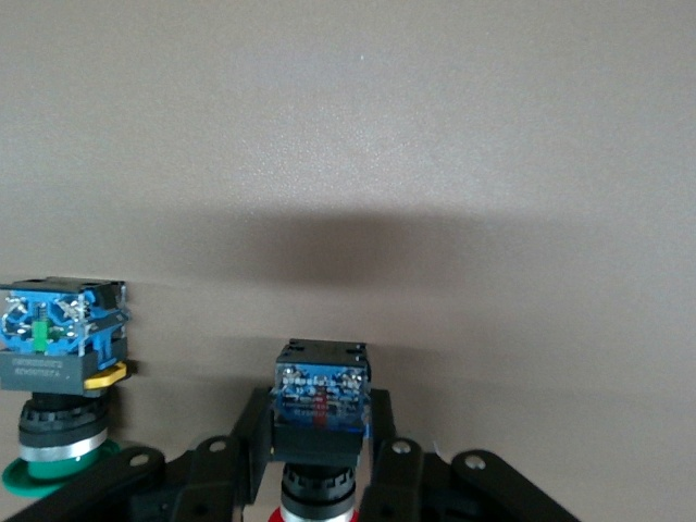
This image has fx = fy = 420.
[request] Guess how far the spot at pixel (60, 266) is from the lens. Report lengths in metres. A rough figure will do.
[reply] From the viewpoint of this photo, the spot at pixel (60, 266) is 0.17 m away.
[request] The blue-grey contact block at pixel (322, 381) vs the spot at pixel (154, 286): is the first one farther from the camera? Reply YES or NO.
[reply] NO
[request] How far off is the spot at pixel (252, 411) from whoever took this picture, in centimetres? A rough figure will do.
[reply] The spot at pixel (252, 411) has a depth from the camera of 14 cm.
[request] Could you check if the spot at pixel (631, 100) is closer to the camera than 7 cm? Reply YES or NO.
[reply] NO
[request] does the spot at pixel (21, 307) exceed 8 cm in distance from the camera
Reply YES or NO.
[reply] YES
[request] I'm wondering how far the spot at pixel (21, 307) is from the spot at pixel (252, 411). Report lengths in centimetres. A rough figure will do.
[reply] Taking depth into account, the spot at pixel (252, 411) and the spot at pixel (21, 307) are 9 cm apart.
